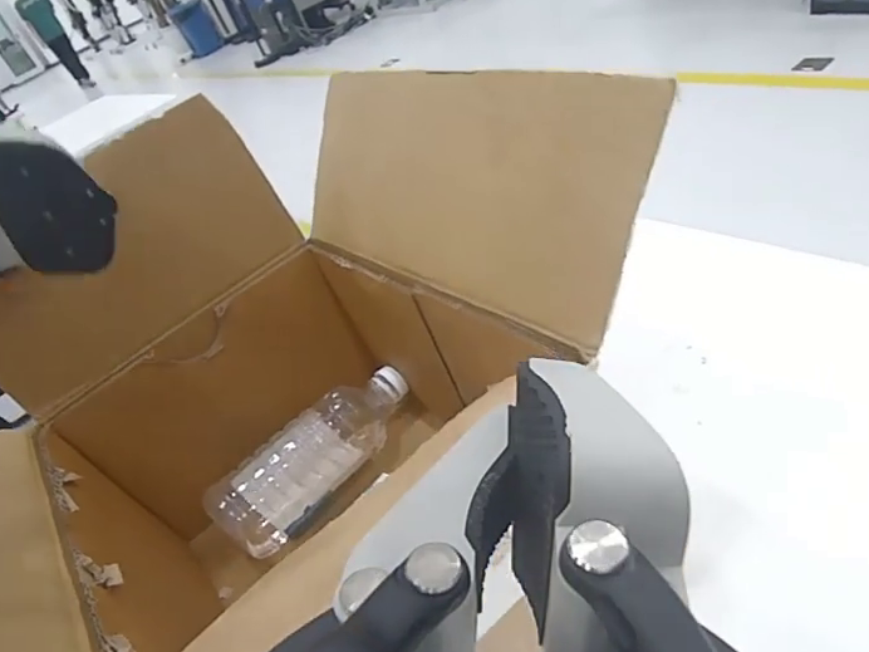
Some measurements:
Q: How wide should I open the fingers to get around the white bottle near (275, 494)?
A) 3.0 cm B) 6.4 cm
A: B
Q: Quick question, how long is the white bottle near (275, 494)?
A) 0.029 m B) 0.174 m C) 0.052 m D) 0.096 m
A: B
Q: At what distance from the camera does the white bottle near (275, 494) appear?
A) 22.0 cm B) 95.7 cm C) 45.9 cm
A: C
